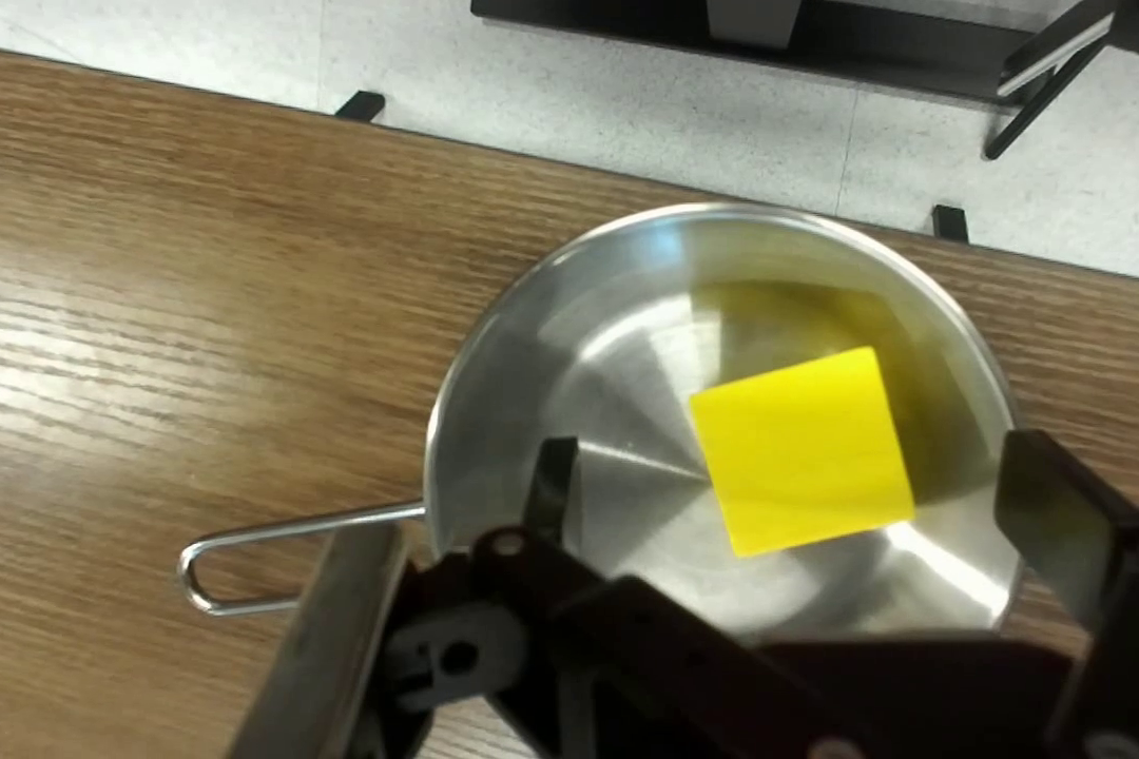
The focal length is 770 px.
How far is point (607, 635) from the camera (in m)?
0.088
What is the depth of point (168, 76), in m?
0.902
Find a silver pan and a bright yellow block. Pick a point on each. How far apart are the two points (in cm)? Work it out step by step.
Silver pan: pixel (703, 293), depth ≈ 18.6 cm
Bright yellow block: pixel (797, 435), depth ≈ 16.9 cm
Offset in the image plane ≈ 3.8 cm
Depth offset = 18.6 - 16.9 = 1.7 cm
Distance = √(offset in the image plane² + depth offset²) = √(3.8² + 1.7²) = 4.2 cm
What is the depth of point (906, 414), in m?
0.185
